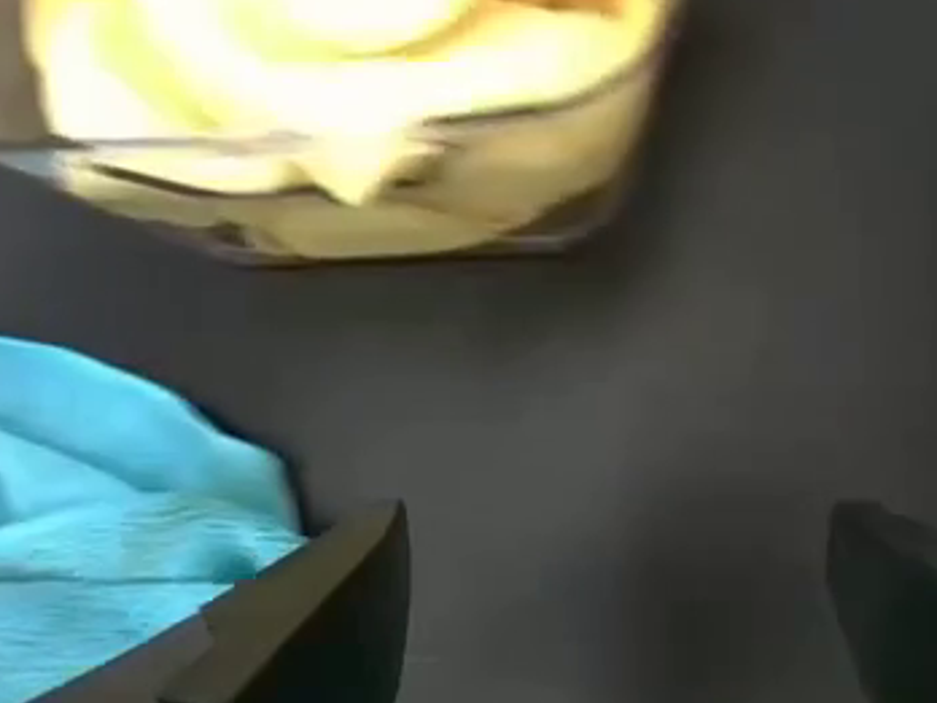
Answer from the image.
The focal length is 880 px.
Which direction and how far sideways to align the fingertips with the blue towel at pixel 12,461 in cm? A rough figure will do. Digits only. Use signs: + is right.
-16
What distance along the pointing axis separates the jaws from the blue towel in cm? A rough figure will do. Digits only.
13
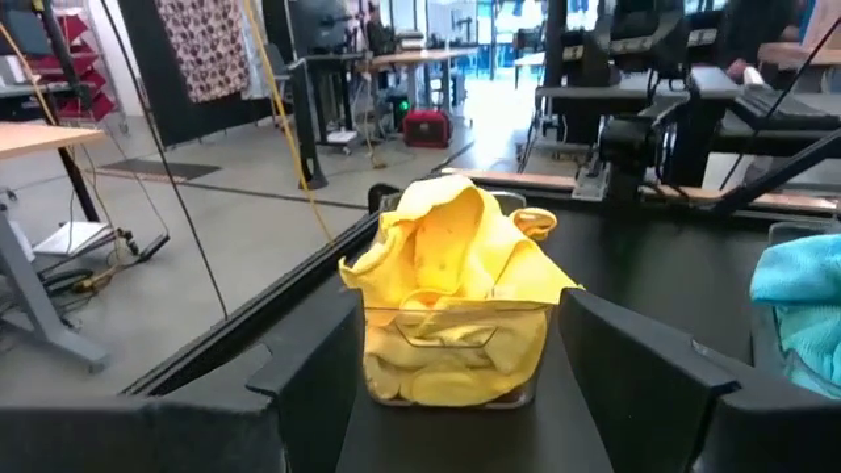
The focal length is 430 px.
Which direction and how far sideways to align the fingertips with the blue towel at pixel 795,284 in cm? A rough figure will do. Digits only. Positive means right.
26
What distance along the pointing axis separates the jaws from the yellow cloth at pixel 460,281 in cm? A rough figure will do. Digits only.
19
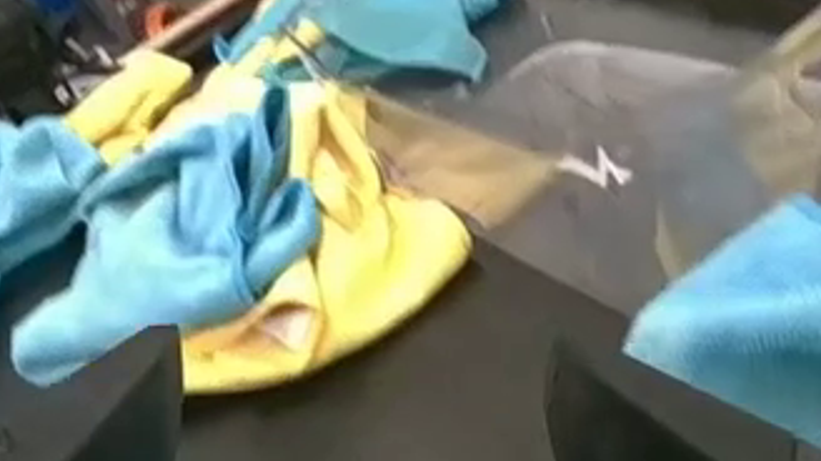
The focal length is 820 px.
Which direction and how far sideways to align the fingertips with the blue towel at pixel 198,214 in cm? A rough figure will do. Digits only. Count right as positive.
-6
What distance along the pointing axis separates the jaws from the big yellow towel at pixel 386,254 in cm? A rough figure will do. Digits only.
24
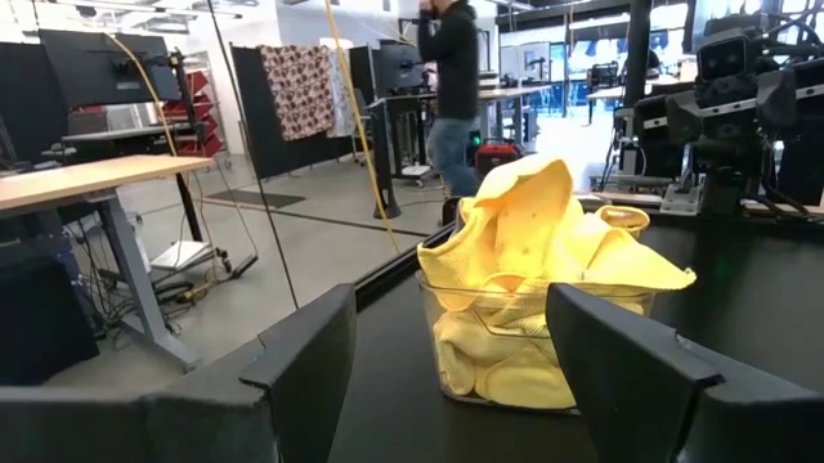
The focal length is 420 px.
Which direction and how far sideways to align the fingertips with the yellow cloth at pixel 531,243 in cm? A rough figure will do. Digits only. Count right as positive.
7
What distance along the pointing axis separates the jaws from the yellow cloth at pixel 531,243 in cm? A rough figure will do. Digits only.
18
